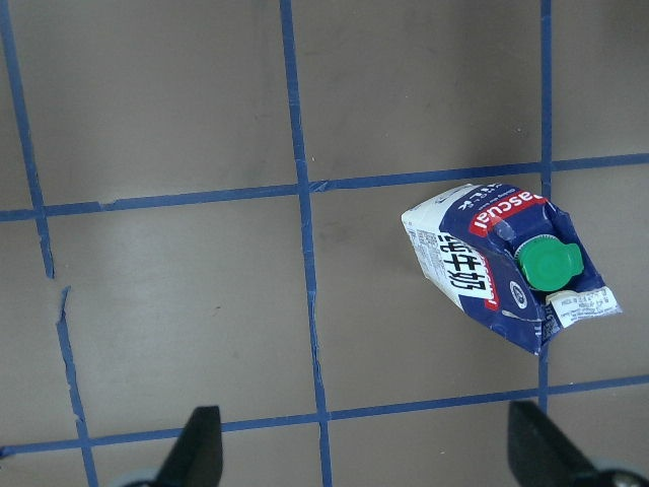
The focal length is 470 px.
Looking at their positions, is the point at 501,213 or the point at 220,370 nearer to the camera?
the point at 501,213

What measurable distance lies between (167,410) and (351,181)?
29.7cm

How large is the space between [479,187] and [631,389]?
342 mm

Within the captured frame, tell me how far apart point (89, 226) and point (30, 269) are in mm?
71

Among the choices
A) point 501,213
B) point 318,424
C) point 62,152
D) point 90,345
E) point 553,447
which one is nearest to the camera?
point 553,447

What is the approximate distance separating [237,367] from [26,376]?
0.207 meters

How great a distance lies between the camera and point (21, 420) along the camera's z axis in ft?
1.540

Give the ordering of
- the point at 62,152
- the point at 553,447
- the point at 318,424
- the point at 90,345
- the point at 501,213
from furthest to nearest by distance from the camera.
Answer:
the point at 318,424, the point at 90,345, the point at 62,152, the point at 501,213, the point at 553,447

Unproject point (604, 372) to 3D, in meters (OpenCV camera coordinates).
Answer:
(0.296, 0.143, 0.503)

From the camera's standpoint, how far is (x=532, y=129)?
17.64 inches

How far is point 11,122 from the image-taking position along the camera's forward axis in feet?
1.363

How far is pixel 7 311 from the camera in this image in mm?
448

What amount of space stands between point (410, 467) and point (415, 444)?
0.027m

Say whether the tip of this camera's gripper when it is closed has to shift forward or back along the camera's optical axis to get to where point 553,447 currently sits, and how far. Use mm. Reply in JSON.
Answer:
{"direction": "back", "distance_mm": 43}

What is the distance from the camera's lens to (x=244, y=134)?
1.414 ft

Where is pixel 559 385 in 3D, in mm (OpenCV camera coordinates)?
(246, 155, 503)

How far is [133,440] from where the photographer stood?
0.482m

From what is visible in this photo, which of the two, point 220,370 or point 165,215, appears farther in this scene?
point 220,370

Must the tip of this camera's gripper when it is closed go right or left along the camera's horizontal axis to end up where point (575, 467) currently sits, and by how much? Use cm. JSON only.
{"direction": "right", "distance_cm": 4.7}

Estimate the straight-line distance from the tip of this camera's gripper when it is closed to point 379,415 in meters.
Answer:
0.360

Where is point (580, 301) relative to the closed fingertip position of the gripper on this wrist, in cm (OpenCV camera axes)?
(13.6, -2.4, 11.5)

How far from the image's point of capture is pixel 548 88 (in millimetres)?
442

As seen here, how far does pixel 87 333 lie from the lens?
0.457m

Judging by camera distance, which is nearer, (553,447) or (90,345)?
(553,447)

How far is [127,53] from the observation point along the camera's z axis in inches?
16.18

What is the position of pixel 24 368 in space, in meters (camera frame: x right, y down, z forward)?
(-0.301, 0.126, 0.459)

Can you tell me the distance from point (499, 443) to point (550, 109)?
35.4cm
